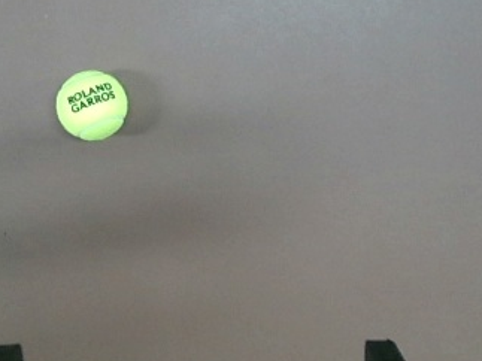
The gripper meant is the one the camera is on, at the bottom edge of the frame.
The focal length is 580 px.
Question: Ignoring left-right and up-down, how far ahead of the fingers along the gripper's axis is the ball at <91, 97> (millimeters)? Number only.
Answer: 383

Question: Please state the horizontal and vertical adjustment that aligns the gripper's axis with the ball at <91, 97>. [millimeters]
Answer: left: 117 / up: 56

